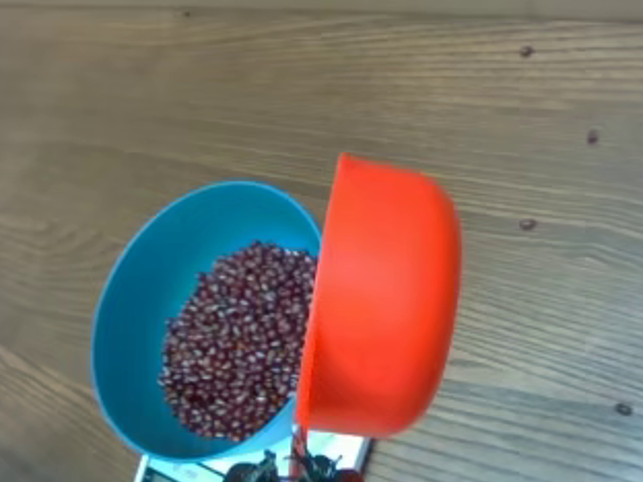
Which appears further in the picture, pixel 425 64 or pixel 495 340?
pixel 425 64

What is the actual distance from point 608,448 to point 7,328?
0.509 meters

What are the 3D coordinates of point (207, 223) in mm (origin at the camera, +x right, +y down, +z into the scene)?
(-75, -11, 441)

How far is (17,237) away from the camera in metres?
0.654

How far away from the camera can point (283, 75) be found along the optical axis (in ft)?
1.901

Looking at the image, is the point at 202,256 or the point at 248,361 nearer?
the point at 248,361

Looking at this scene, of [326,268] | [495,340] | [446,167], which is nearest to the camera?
[326,268]

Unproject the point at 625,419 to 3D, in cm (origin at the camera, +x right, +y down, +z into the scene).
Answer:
(16.4, 9.6, 35.8)

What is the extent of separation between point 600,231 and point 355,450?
0.197 metres

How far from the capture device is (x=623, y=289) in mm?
386

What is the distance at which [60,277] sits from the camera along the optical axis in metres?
0.602

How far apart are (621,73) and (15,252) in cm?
54.7

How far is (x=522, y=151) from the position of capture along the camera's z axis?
449mm

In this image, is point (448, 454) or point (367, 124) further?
point (367, 124)

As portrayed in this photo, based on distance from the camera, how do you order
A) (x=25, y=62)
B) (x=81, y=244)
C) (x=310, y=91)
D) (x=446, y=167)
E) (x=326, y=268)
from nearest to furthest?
(x=326, y=268) < (x=446, y=167) < (x=310, y=91) < (x=81, y=244) < (x=25, y=62)

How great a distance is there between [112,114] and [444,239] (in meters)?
0.592

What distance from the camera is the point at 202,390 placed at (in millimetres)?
418

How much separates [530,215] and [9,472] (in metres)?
0.452

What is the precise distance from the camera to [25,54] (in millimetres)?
785

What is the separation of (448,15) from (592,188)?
0.191 metres

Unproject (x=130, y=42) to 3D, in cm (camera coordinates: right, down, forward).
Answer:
(-19.9, -20.7, 70.0)

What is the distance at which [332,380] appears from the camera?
5.03 inches

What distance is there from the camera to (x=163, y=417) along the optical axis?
413 mm
